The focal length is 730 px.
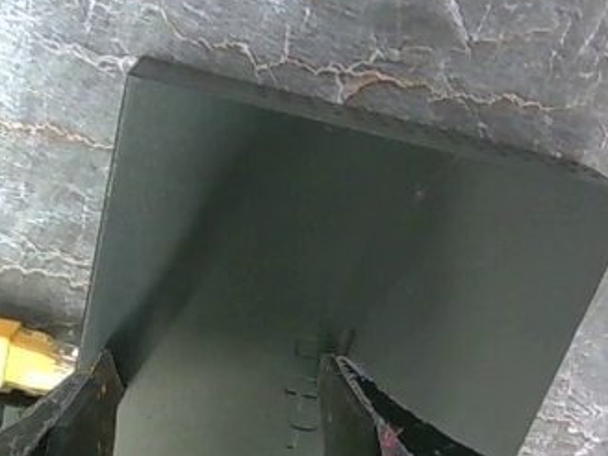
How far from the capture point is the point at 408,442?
0.098 metres

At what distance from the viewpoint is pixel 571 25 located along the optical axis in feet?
0.521

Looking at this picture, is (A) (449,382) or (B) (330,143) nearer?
(B) (330,143)

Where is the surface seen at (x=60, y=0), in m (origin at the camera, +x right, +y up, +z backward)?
(-0.050, 0.046, -0.146)

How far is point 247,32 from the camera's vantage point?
0.499ft

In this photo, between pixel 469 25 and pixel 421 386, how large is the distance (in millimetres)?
76

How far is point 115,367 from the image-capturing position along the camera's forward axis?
0.146 m

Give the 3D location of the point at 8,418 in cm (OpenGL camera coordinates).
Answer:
(-6.8, -4.4, -15.9)

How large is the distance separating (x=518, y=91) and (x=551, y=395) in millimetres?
79

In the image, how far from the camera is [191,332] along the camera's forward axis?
0.147 m

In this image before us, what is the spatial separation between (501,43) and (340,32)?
34mm

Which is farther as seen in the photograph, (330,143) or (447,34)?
(447,34)

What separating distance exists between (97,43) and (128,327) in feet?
0.195

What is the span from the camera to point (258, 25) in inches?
5.99

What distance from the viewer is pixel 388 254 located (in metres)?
0.145

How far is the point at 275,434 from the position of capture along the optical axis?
15.7cm

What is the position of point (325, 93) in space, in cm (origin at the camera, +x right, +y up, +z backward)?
(0.4, 2.9, -15.8)

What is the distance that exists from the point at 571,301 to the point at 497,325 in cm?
1.5

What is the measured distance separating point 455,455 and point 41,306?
0.111 meters

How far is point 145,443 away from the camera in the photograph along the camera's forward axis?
15.5 centimetres
